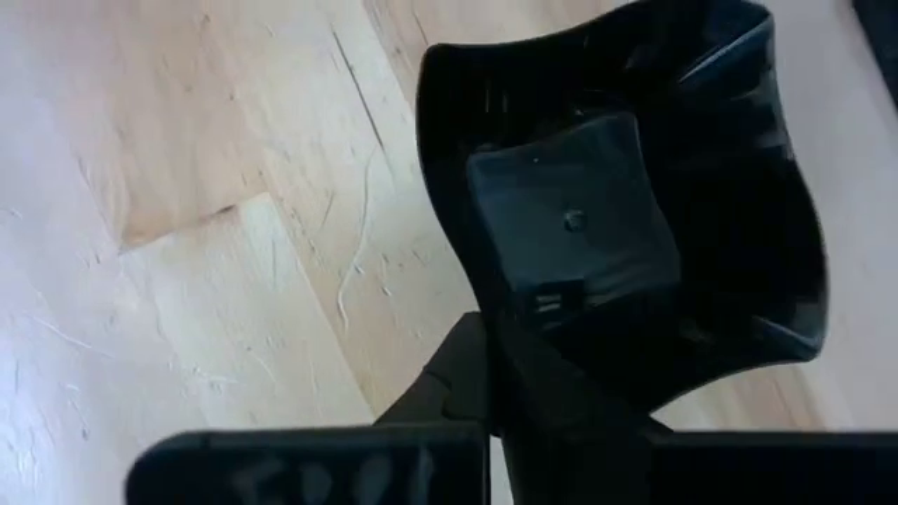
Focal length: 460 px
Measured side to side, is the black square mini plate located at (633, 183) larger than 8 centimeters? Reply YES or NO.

NO

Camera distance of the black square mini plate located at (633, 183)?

13.2 centimeters

